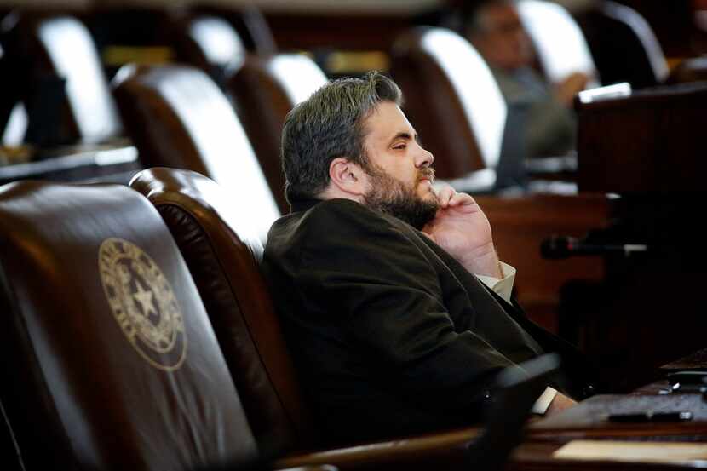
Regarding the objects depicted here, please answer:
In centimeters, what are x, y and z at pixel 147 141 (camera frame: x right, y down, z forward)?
(-40, -18, 475)

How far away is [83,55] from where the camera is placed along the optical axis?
10.0 metres

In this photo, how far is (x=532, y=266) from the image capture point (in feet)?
19.3

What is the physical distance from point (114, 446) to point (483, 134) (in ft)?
18.5

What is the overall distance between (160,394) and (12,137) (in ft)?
20.0

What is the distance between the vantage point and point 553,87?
9875 millimetres

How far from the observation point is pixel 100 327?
9.09 ft

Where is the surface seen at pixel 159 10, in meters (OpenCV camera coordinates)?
(-1.05, -1.22, 13.34)

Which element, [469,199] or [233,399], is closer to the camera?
[233,399]

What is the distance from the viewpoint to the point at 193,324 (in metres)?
3.12

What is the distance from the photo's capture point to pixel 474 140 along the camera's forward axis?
8.11 metres

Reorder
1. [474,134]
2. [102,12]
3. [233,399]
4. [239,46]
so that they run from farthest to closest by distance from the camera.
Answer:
[102,12]
[239,46]
[474,134]
[233,399]

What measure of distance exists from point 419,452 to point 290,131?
104 centimetres

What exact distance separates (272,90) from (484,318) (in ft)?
8.14

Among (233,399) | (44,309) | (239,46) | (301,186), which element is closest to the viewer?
(44,309)

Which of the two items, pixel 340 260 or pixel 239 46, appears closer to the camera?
pixel 340 260

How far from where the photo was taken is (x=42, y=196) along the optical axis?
9.61 ft

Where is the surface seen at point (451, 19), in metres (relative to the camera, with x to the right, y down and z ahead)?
(0.62, -1.37, 15.56)

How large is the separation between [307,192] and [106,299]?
0.92 m

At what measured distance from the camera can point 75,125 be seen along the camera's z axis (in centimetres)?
960

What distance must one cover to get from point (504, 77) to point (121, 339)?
628 cm

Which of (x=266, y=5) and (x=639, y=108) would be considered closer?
(x=639, y=108)

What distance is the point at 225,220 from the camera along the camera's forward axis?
3455mm
